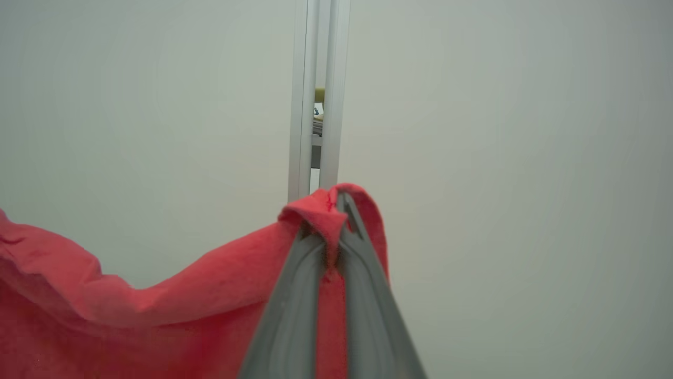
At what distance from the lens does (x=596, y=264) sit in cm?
42.1

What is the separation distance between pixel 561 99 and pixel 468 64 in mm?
160

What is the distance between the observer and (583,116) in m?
0.399

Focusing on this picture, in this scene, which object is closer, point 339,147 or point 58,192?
point 339,147

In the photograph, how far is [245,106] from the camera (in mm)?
440

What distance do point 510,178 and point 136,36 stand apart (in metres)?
0.692

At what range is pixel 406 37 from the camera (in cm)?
41.0

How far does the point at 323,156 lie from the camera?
446 mm

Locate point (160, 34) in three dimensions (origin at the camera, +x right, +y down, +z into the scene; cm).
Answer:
(-30.8, -26.6, 44.0)

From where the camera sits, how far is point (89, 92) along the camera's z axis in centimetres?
45.9

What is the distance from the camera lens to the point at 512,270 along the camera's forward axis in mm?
436

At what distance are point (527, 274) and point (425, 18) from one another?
0.461 m

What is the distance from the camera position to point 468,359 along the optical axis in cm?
46.3

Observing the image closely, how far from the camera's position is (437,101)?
0.418 m

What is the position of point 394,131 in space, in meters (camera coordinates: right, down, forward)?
(0.099, -0.091, 0.429)

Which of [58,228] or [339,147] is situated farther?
[58,228]

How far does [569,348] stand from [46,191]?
104.7 cm

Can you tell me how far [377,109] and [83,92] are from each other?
544mm

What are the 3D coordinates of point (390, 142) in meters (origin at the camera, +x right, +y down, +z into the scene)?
(0.093, -0.073, 0.432)

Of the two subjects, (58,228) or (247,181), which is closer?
(247,181)

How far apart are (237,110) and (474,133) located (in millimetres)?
399
